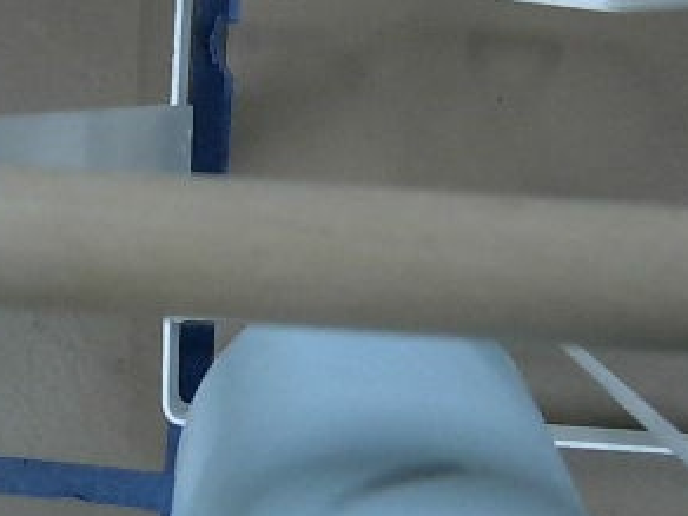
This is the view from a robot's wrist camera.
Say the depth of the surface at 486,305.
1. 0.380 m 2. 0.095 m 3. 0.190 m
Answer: 2
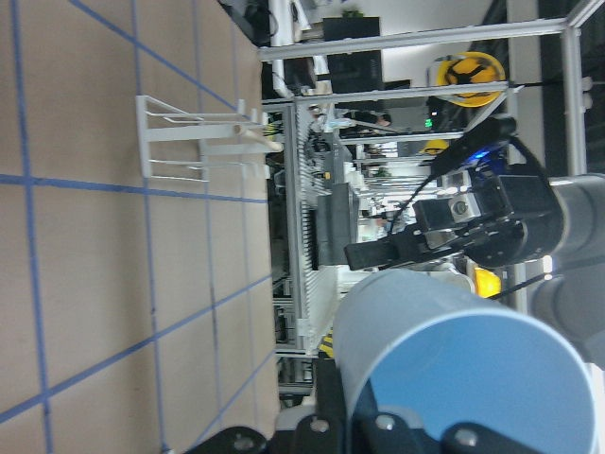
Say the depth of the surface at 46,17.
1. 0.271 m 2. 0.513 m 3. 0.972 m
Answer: 2
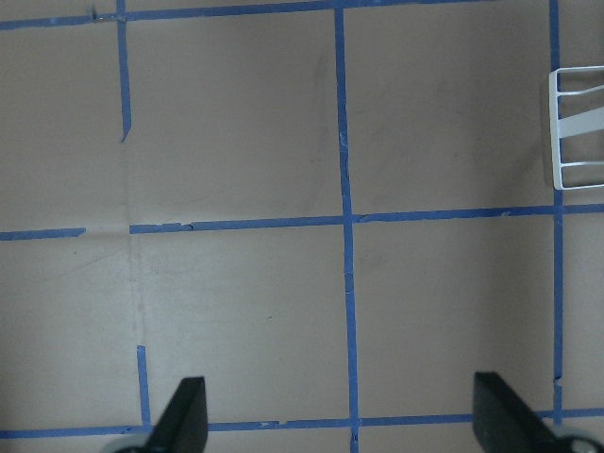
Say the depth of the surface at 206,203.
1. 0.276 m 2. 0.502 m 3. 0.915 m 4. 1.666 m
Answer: 2
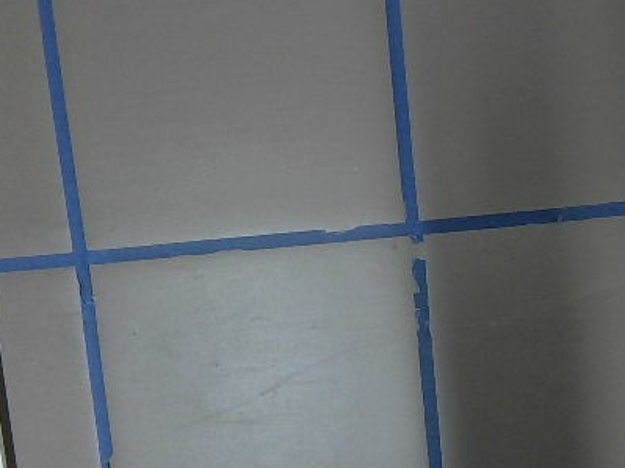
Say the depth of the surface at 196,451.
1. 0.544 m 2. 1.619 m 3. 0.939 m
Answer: 1
